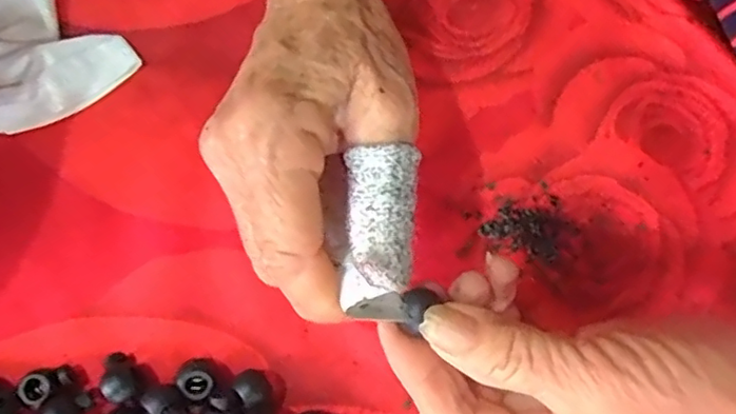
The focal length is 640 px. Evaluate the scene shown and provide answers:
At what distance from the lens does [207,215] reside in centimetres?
26.2

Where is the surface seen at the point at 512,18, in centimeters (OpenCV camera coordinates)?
(6.2, -8.0, 27.4)

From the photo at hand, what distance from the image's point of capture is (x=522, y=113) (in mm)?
266

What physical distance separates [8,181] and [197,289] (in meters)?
0.10

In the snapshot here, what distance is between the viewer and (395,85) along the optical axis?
20.3 centimetres

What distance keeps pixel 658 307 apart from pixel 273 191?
0.532ft

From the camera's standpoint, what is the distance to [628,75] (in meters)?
0.27

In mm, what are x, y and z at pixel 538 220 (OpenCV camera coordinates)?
(70, 6, 261)

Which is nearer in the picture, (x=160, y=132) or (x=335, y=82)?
(x=335, y=82)

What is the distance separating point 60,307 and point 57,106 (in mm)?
84

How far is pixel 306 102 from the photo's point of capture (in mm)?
193

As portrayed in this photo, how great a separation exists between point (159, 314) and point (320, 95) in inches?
4.53

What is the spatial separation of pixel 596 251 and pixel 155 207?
18.1 cm

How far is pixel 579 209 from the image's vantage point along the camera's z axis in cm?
26.1

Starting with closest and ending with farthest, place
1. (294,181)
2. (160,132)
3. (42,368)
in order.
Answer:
(294,181), (42,368), (160,132)

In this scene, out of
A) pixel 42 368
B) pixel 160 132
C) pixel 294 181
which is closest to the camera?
pixel 294 181

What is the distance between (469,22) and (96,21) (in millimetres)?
164

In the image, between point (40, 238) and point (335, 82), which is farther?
point (40, 238)

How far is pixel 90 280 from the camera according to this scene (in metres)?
0.26

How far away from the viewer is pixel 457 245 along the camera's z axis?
0.856 ft

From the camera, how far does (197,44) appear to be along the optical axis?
0.931ft

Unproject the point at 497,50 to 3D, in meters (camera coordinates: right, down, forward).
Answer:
(0.055, -0.067, 0.273)

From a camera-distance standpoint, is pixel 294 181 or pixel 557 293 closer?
pixel 294 181
